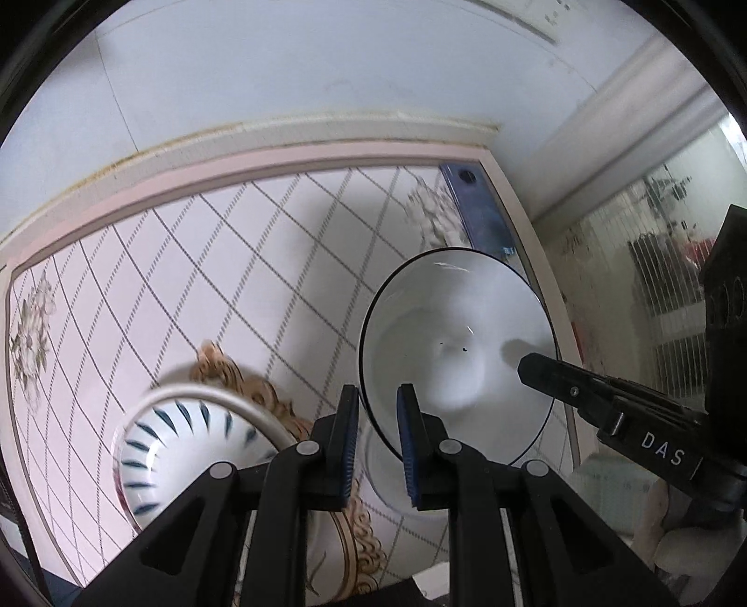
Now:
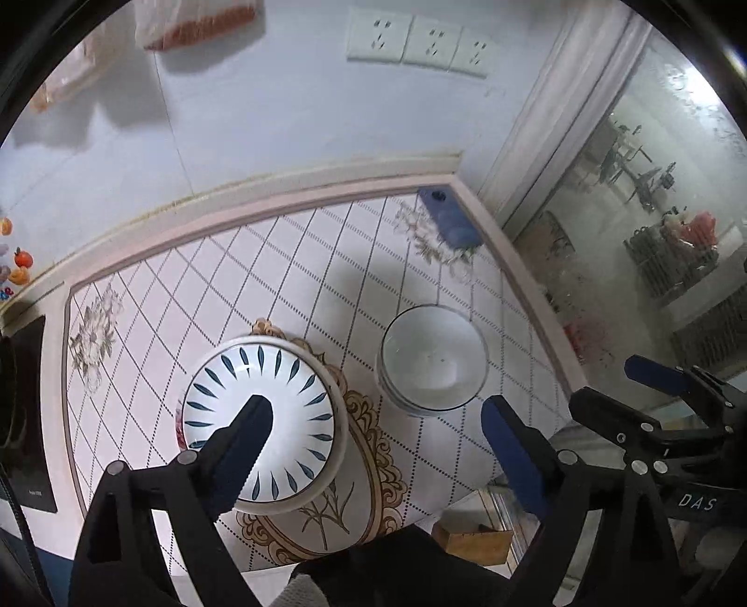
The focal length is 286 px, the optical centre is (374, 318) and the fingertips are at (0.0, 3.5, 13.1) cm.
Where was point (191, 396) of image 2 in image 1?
[125, 452]
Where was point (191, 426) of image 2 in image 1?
[130, 487]
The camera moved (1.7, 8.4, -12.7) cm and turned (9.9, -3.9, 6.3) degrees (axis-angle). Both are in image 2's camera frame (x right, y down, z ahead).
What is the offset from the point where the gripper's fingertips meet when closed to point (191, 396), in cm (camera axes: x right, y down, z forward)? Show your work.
Match in image 1: (125, 452)
Lens distortion: too large to triangulate
Depth by eye ≈ 27.3 cm
Right of the camera ≈ -21.2 cm
Down from the camera ≈ 9.0 cm
Offset = (right, down, depth) − fingertips = (-21.2, 9.0, 27.3) − (0.0, 3.5, 13.1) = (-21.2, 5.5, 14.2) cm
Between the fingers? no
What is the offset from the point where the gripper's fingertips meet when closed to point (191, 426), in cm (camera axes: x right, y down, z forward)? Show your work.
Match in image 1: (130, 487)
Lens distortion: too large to triangulate
Depth by eye ≈ 26.4 cm
Right of the camera ≈ -21.2 cm
Down from the camera ≈ 12.4 cm
Offset = (right, down, depth) − fingertips = (-21.2, 12.4, 26.4) − (0.0, 3.5, 13.1) = (-21.2, 8.9, 13.3) cm
Between the fingers? no
